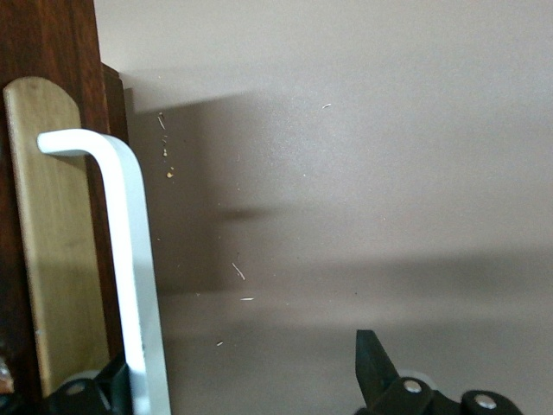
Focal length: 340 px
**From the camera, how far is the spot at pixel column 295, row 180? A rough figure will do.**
0.27 m

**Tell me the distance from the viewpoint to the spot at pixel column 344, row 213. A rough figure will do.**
0.26 m

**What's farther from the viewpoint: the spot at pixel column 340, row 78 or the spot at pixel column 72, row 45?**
the spot at pixel column 340, row 78

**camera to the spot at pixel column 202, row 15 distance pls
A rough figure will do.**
0.27 m

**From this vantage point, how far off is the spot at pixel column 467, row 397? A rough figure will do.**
0.10 m

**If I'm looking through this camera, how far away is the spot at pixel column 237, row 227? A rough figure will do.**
0.28 m

